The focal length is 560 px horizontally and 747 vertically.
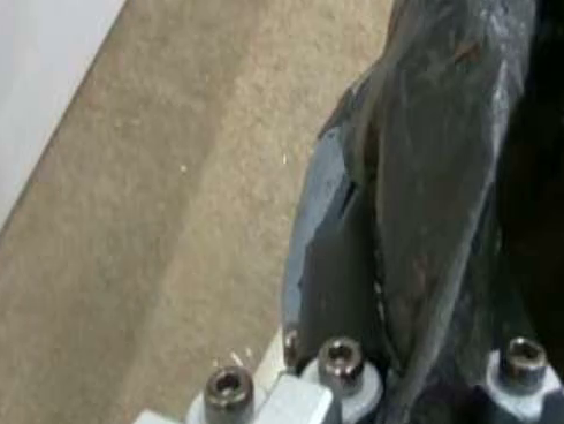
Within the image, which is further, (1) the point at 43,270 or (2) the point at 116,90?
(2) the point at 116,90

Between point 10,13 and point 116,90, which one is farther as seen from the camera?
point 116,90

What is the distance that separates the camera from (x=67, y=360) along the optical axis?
502 millimetres

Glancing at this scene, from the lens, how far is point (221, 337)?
0.527 m

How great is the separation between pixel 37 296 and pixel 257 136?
238 millimetres

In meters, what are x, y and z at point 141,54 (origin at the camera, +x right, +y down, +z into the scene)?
(-0.149, -0.127, 0.629)

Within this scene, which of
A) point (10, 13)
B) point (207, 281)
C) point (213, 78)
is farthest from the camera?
point (213, 78)

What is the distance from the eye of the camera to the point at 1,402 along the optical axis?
1.590 feet

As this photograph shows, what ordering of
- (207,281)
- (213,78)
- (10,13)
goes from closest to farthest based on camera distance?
(10,13) < (207,281) < (213,78)

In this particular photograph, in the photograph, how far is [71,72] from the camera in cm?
58.2

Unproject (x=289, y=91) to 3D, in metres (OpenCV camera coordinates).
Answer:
(0.010, -0.101, 0.636)

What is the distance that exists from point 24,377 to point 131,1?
0.327m

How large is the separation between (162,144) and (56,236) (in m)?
0.120

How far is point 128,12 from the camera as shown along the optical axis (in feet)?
2.132

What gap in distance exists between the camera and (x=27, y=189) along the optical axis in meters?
0.553

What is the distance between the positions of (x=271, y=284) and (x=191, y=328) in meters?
0.081

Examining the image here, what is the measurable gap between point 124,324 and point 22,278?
94 millimetres

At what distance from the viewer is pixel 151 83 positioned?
0.617 meters

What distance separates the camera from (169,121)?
60.2cm

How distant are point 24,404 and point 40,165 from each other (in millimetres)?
172

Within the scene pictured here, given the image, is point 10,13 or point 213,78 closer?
point 10,13

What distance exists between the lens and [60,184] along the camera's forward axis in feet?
1.838

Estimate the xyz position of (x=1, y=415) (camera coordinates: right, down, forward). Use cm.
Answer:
(-22.5, 12.4, 48.1)
